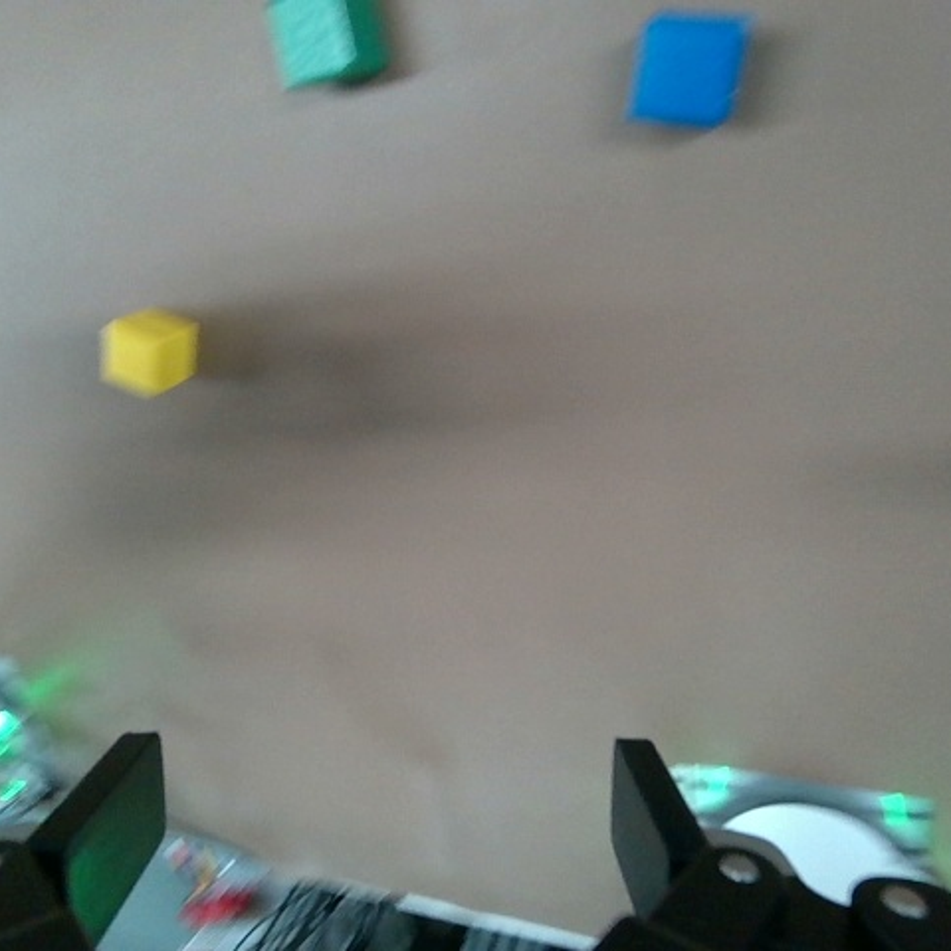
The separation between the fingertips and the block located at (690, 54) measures 39 centimetres.
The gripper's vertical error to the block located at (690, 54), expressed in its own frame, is 25 centimetres up.
